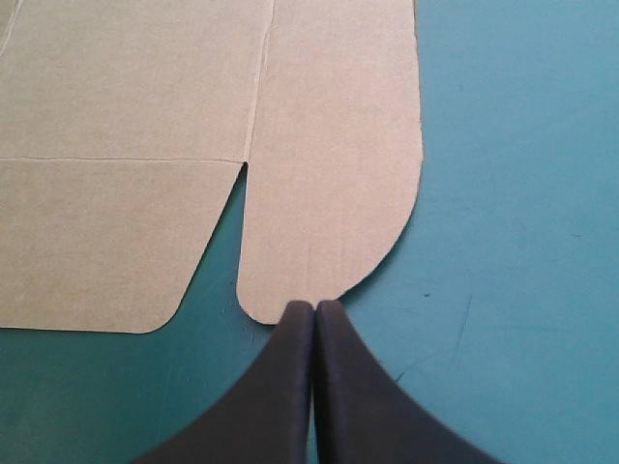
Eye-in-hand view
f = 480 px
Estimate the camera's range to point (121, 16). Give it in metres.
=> 0.324 metres
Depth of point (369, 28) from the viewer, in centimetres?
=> 30.0 centimetres
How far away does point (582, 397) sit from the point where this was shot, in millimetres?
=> 200 millimetres
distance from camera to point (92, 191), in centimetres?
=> 27.1 centimetres
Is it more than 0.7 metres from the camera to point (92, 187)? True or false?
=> false
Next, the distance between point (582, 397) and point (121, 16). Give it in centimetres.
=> 34.0 centimetres
